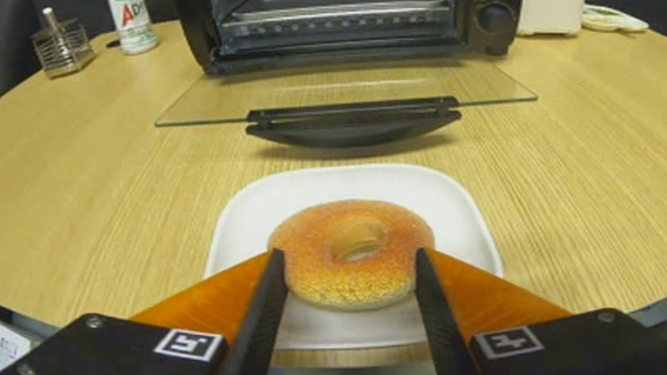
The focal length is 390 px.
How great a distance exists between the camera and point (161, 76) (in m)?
0.44

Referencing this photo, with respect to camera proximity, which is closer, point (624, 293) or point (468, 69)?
point (624, 293)

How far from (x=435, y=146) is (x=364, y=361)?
0.18 meters

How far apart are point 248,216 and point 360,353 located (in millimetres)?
114

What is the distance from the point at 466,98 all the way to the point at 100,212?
0.32 m

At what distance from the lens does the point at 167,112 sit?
352 mm

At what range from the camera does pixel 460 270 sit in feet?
0.43

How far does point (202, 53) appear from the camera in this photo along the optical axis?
37.3 cm

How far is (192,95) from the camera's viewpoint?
0.38 meters

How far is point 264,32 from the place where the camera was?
1.226 ft

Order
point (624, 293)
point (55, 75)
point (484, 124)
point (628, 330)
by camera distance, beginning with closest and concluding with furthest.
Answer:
point (628, 330) < point (624, 293) < point (484, 124) < point (55, 75)

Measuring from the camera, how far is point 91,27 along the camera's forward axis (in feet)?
2.74

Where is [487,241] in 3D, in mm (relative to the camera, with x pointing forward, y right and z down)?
(190, 80, 35)

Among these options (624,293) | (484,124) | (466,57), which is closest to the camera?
(624,293)

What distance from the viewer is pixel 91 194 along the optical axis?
0.26m

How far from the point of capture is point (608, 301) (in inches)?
6.17

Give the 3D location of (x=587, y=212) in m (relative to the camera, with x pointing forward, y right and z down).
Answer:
(0.206, 0.160, 0.025)

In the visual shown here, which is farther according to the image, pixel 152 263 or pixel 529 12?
pixel 529 12

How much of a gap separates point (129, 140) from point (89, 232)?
124 millimetres

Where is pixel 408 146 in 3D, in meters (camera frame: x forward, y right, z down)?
(0.280, 0.056, -0.034)

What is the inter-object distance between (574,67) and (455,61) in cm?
14.8

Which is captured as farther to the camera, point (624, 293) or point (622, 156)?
point (622, 156)

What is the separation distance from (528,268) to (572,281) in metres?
0.03
